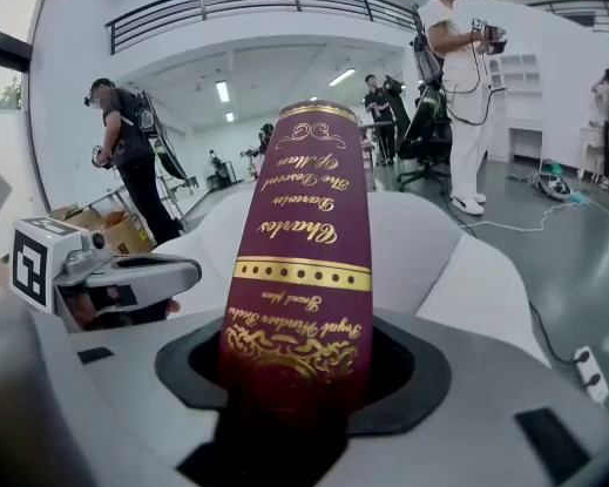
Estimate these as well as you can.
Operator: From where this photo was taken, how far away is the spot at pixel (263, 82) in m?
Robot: About 3.39 m
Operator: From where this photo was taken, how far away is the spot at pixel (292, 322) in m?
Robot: About 0.08 m
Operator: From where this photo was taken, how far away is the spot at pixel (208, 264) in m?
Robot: About 0.39 m
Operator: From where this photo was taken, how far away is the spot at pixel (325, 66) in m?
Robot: About 3.07 m
